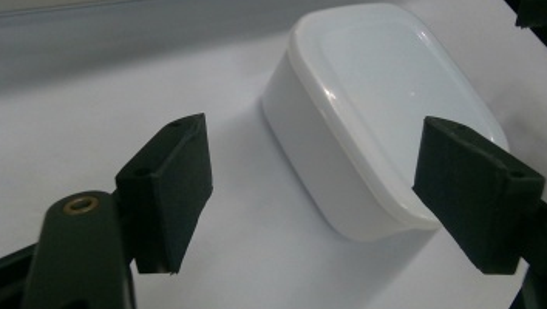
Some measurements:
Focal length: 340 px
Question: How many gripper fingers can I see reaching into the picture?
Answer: Two gripper fingers

Question: How far into the scene is the spot at (x=220, y=207), counting from the camera?
Answer: 177 millimeters

Question: Assess if the spot at (x=119, y=198) is at a larger distance from the camera than the container at (x=366, y=116). Reply YES or NO.
Answer: NO

Question: What's the camera depth reading for the spot at (x=277, y=162)?
Answer: 203 millimeters

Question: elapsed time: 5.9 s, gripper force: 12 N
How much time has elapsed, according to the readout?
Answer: The elapsed time is 5.9 s.

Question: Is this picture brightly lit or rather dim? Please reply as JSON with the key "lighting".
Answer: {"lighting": "rather dim"}

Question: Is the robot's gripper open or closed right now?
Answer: The gripper is open.

